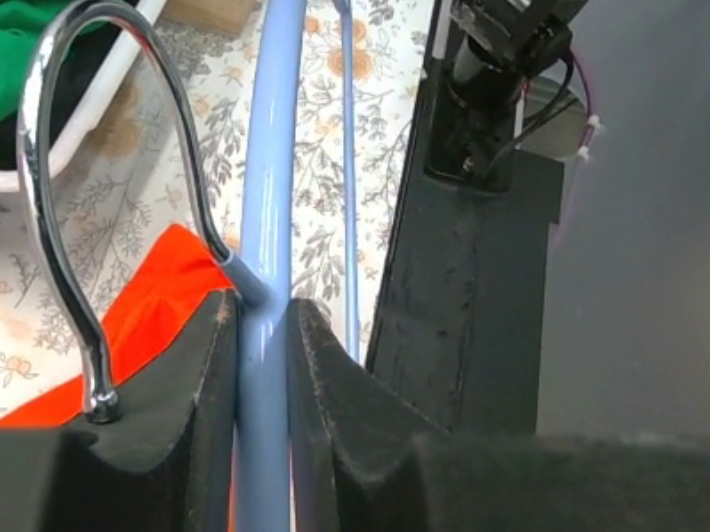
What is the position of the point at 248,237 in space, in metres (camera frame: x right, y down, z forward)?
(-0.023, -0.006, 0.151)

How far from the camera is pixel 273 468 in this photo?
127 millimetres

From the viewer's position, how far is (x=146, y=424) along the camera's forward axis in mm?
79

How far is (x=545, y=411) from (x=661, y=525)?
1.642ft

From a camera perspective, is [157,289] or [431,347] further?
[431,347]

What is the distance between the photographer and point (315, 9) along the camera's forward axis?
0.643m

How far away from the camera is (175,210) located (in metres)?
0.520

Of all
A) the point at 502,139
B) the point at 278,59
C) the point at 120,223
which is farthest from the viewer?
the point at 502,139

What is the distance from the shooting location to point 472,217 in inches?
22.53

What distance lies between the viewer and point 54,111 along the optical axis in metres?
0.411

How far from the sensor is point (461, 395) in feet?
1.650

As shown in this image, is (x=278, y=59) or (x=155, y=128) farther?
(x=155, y=128)

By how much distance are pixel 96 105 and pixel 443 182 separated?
0.938ft

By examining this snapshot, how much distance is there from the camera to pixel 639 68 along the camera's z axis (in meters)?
0.687

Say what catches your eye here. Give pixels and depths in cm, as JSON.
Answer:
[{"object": "bar", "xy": [266, 201], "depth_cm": 15.3}, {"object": "shirt", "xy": [155, 310], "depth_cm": 43.1}]

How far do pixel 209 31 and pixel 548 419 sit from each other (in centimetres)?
42.3

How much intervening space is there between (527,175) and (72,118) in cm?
37.0

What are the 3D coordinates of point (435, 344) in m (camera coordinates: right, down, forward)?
(0.056, 0.056, 0.517)
